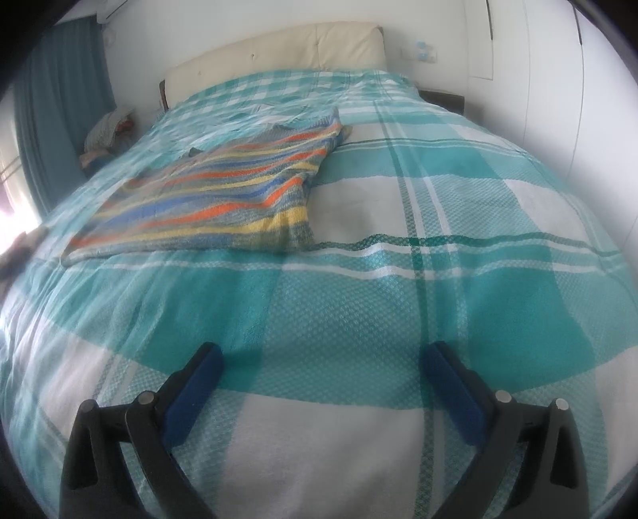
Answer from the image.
Query: which is nearer, the garment seen at [215, 196] or the bedspread seen at [438, 279]
[A] the bedspread [B] the garment
Result: [A] the bedspread
Query: how far away is the spot at pixel [505, 319] from the camera in this shot
[A] 0.035m [B] 0.087m [C] 0.055m [D] 0.137m
Result: [B] 0.087m
Query: Need depth of the spot at pixel [308, 384] from the camera.
[A] 0.085m [B] 0.163m
Result: [A] 0.085m
Query: Hey, which is nearer the camera, the spot at pixel [359, 119] or the spot at pixel [209, 118]?
[A] the spot at pixel [359, 119] [B] the spot at pixel [209, 118]
Result: [A] the spot at pixel [359, 119]
Query: In the actual world, the bedspread seen at [438, 279] is how far from the garment seen at [215, 196]?
[A] 0.400m [B] 0.184m
Result: [B] 0.184m
